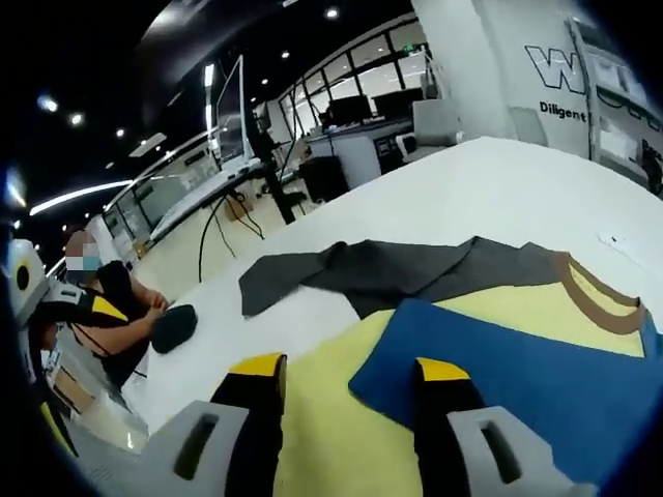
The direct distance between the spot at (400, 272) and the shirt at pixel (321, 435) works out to 14.7 cm.
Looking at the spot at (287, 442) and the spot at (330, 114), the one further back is the spot at (330, 114).
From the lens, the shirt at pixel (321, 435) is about 11.0 cm away.
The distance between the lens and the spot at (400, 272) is 19.0 cm.
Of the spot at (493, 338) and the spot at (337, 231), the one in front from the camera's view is the spot at (493, 338).
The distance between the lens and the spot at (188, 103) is 286.5 cm.
